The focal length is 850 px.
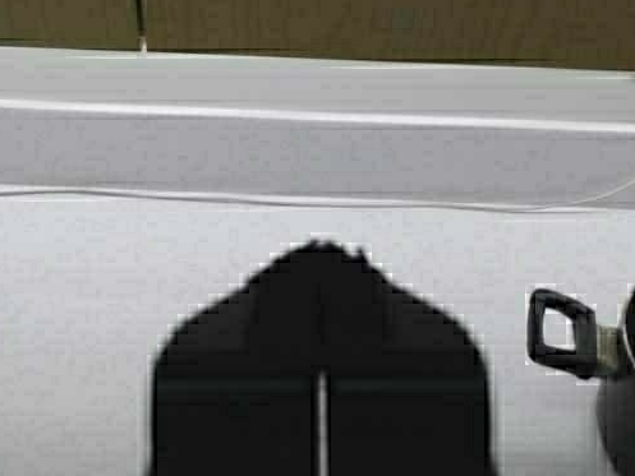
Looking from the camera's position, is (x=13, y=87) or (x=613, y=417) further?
(x=13, y=87)

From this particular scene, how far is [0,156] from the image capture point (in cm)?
85.1

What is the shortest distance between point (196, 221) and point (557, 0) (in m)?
0.475

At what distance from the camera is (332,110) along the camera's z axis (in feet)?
2.686

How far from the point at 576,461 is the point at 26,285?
0.474 m

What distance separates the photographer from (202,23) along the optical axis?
437 mm

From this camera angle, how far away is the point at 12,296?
0.727 meters

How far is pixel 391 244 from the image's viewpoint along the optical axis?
2.611 feet

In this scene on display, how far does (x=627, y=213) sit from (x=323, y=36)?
515mm

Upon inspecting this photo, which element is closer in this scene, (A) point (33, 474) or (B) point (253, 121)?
(A) point (33, 474)

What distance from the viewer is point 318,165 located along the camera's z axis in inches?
33.17

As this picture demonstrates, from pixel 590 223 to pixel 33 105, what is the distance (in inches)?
21.82

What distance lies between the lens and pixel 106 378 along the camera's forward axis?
650mm

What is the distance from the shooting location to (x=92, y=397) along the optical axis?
63.3 cm

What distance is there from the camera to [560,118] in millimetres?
815

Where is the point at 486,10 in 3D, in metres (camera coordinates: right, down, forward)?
(0.086, -0.116, 0.428)

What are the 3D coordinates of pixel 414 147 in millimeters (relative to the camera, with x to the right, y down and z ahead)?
(95, -89, 827)

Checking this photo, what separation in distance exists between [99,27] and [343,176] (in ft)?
1.410

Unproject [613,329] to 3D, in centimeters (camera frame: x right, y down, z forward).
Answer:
(20.6, 6.4, 58.6)

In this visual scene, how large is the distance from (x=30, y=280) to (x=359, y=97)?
0.346 m
